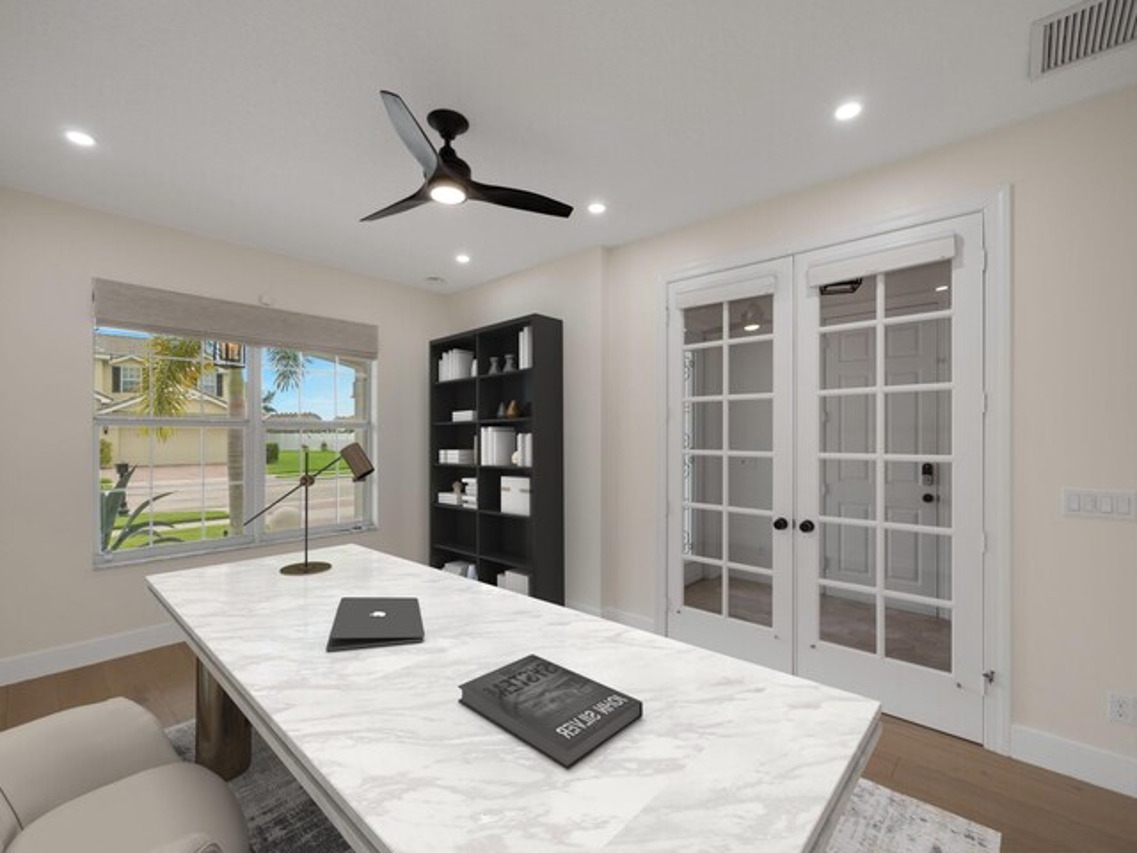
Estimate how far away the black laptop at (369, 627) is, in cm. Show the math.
Edge pixels: (330, 630), (423, 621)
Actual span ≈ 25.6 cm
Span in pixels = √((423 - 330)² + (630 - 621)²) = 93 px
Focal length ≈ 530 px
Distance = focal length · actual span / span in pixels = 530 · 25.6 / 93 = 145.9 cm
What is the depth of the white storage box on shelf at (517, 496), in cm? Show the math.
Edge pixels: (515, 476), (515, 514)
Actual span ≈ 28.2 cm
Span in pixels = 514 - 476 = 38 px
Distance = focal length · actual span / span in pixels = 530 · 28.2 / 38 = 393.3 cm
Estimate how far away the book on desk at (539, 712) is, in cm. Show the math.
Edge pixels: (459, 687), (642, 715)
Actual span ≈ 34.7 cm
Span in pixels = √((642 - 459)² + (715 - 687)²) = 185 px
Distance = focal length · actual span / span in pixels = 530 · 34.7 / 185 = 99.4 cm
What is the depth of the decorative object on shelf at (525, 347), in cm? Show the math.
Edge pixels: (525, 325), (525, 369)
Actual span ≈ 31.4 cm
Span in pixels = 369 - 325 = 44 px
Distance = focal length · actual span / span in pixels = 530 · 31.4 / 44 = 378.2 cm
